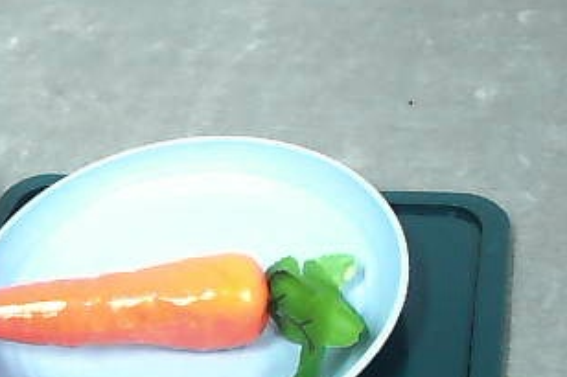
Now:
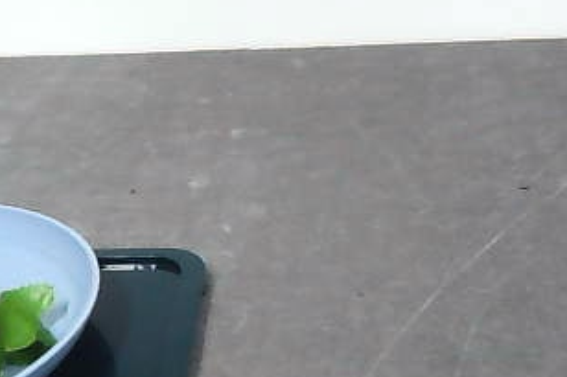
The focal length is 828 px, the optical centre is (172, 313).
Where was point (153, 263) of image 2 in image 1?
[448, 213]
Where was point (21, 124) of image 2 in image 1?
[275, 2]
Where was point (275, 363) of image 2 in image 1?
out of view
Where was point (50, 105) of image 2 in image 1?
out of view
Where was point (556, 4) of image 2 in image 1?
out of view
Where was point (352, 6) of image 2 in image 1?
out of view
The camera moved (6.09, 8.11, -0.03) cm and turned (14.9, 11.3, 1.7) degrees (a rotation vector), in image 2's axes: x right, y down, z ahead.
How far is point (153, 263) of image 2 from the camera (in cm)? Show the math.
Same point in image 1: (448, 213)
Lens distortion: small
Without the rotation = (448, 213) rotated by (-14.9, -11.3, -1.7) degrees = (275, 424)
Disparity in y = 424 - 263 = 161 px
Pixels from centre = 424 - 313 = 111 px
Depth = (focal length · move down - pixels from centre · move ahead) / disparity = (828 · 8.11 - 111 · (-0.03)) / 161 = (6715.08 - (-3.33)) / 161 = 6718.41 / 161 = 41.7 cm
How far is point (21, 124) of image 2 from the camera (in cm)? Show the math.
Same point in image 1: (275, 2)
Lens distortion: small
Without the rotation = (275, 2) rotated by (-14.9, -11.3, -1.7) degrees = (103, 231)
Disparity in y = 231 - 124 = 107 px
Pixels from centre = 231 - 313 = -82 px
Depth = (focal length · move down - pixels from centre · move ahead) / disparity = (828 · 8.11 - (-82) · (-0.03)) / 107 = (6715.08 - 2.46) / 107 = 6712.62 / 107 = 62.7 cm
